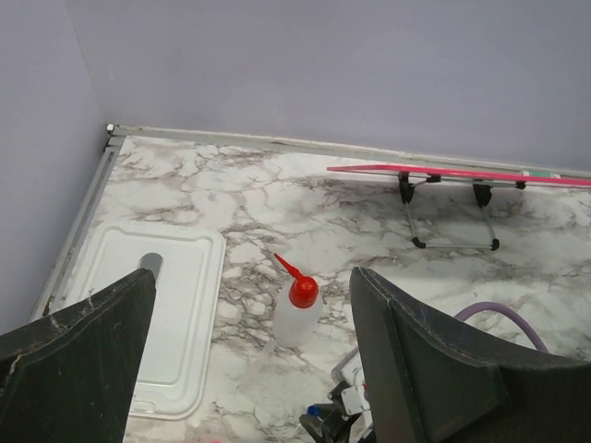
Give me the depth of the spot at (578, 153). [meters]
Roughly 0.849 meters.
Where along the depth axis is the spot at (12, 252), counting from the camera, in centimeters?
Maybe 52.8 centimeters.
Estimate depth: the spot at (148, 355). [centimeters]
I'd say 51.9 centimeters.
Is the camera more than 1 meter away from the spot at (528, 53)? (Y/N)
N
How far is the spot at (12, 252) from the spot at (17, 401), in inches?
Best guess: 22.8 inches.
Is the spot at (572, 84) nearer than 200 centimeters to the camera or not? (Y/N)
Y
